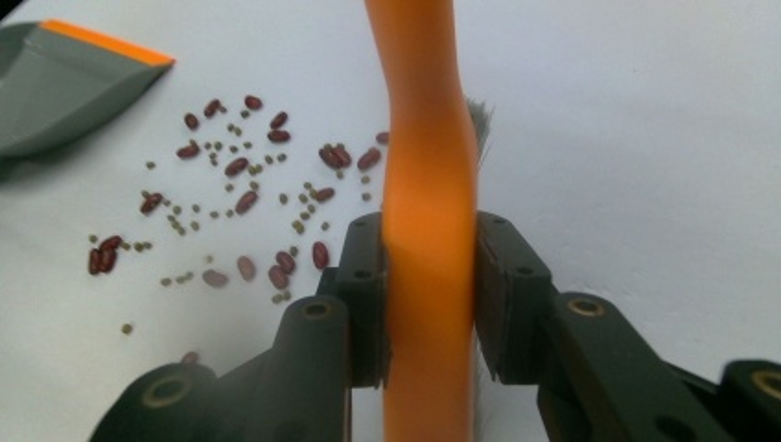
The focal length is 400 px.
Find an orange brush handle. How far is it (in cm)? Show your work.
Location: (435, 404)
Edges: (383, 222), (473, 218)
Span in the image = √((473 - 383)² + (222 - 218)²) = 90 px
True span ≈ 2.0 cm
Distance from the camera = focal length × true span / span in the image = 400 × 2.0 / 90 = 8.9 cm
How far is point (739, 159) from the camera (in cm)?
20.4
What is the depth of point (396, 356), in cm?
8.4
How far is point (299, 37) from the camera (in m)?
0.307
